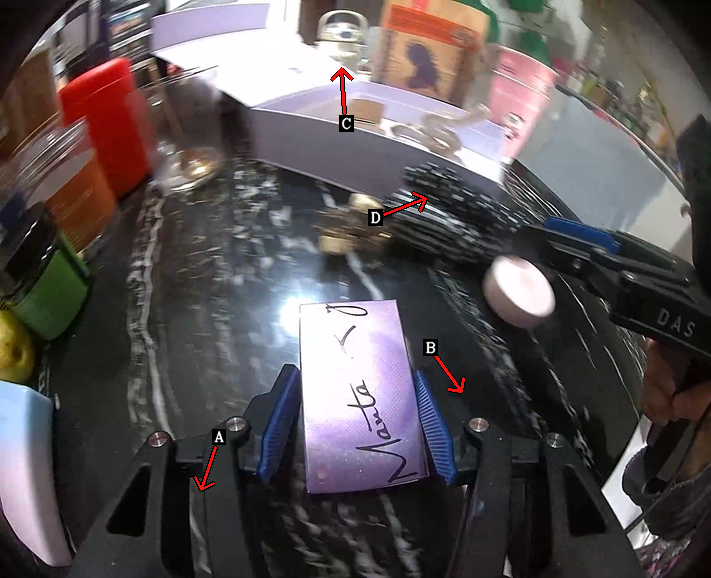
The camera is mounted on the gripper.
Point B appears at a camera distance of 13.3 cm.
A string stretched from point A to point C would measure 47.6 cm.
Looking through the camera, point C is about 29.4 cm away.
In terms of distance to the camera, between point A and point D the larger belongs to point D.
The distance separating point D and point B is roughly 12.1 cm.
